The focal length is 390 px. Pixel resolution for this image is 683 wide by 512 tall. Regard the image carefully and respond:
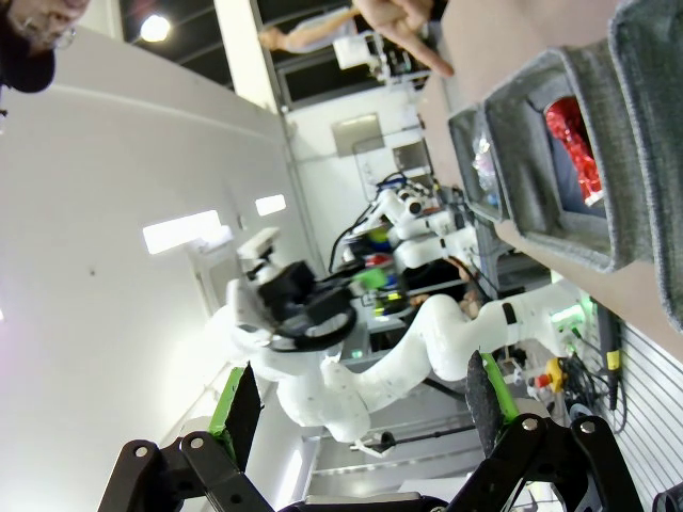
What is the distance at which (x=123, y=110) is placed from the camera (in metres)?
2.293

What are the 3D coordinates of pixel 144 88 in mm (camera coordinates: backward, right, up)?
(-2577, -1521, 1392)

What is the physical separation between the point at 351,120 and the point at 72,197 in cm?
535.1

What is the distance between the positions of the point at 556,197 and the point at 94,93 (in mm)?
2608

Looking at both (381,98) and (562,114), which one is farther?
(381,98)

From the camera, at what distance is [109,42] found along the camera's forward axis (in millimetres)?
2123

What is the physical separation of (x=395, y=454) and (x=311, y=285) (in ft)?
11.877

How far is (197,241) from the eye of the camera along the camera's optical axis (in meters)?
3.042

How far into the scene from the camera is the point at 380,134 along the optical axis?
20.728ft

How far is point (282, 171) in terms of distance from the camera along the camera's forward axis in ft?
19.265

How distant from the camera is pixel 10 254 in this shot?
4.251 ft

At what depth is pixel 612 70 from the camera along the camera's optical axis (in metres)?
0.249

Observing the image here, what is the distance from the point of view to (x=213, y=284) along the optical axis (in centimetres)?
317.5

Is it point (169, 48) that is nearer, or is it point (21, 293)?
point (21, 293)

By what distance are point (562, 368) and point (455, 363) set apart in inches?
14.64

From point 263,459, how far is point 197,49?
6.570 meters

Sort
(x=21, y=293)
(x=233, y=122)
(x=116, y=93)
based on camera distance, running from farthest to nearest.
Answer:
(x=233, y=122), (x=116, y=93), (x=21, y=293)

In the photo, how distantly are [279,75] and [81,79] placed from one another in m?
5.199

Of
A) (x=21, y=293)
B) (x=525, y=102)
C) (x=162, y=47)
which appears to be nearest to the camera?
(x=525, y=102)

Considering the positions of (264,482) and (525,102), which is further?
(264,482)

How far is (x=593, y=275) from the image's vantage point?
0.472m

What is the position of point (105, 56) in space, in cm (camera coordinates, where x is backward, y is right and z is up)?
(-209.2, -162.9, 146.2)

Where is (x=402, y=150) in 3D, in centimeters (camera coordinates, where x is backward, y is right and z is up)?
(-629.0, 107.9, 191.6)
